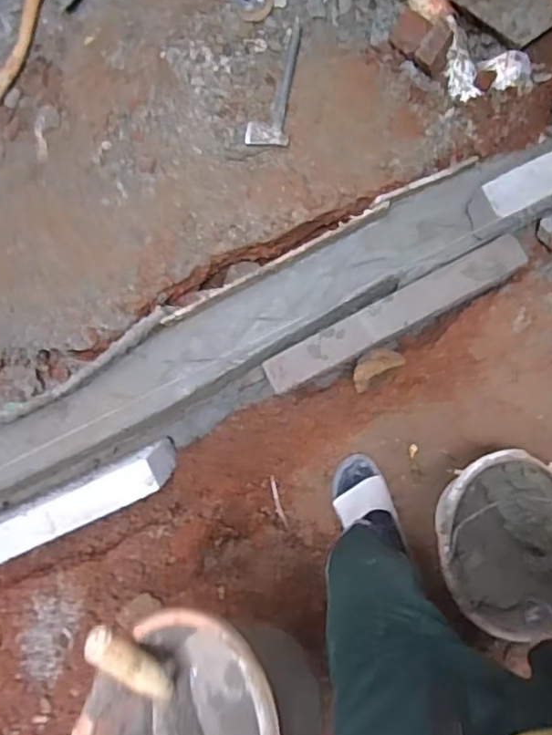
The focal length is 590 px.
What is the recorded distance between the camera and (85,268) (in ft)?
4.42

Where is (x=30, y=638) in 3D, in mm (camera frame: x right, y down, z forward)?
(-492, 542, 1318)

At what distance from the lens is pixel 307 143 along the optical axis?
1244mm

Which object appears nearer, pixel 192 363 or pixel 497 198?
pixel 497 198

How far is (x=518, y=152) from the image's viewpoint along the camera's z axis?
1.24 metres

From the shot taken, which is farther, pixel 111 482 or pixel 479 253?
pixel 111 482

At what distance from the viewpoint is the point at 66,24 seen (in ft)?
4.23

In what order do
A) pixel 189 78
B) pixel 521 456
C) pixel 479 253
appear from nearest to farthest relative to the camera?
pixel 521 456 → pixel 479 253 → pixel 189 78

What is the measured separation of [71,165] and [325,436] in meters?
0.83

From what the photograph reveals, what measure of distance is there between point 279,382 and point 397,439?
0.881ft

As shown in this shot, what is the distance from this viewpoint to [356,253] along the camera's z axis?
1.28 meters

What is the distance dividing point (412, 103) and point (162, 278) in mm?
680

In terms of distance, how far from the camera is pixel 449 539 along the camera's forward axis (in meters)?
0.99

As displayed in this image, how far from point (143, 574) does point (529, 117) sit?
4.170 feet

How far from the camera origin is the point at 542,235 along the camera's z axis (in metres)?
1.20

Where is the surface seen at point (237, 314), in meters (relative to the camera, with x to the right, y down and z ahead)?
(-0.083, -0.121, 1.327)

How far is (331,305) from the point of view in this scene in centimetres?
131.0

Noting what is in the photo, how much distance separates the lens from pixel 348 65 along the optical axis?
124.8 centimetres

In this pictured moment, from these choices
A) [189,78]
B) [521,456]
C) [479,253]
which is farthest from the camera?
[189,78]

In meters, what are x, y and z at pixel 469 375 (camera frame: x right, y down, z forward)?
(0.395, 0.015, 1.194)

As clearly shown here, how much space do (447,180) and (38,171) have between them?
91.8 centimetres

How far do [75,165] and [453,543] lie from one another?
3.624ft

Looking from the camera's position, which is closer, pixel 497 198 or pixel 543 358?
pixel 497 198
